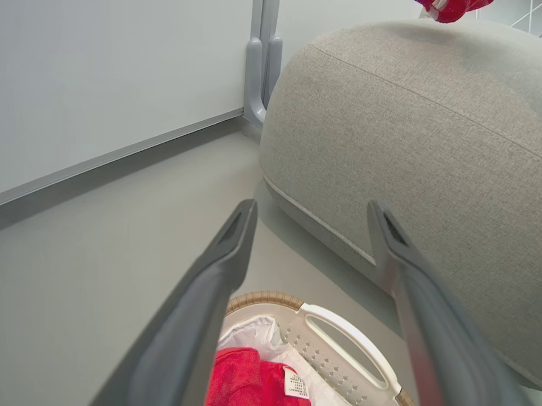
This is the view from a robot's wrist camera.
What distance is the seat at x=450, y=141 from the camera at? Answer: Approximately 25.3 cm
Can you see whether the spot at x=188, y=288 or the basket handle at x=349, y=344 is farther from the camera? Answer: The basket handle at x=349, y=344
How far away from the viewer does the spot at x=436, y=252 sit? Answer: Approximately 29.7 cm
The spot at x=259, y=16: how much farther than the spot at x=409, y=61? Answer: Approximately 28.1 cm
So how far away from us is the spot at x=112, y=97 in this picture? Answer: Approximately 46.3 cm
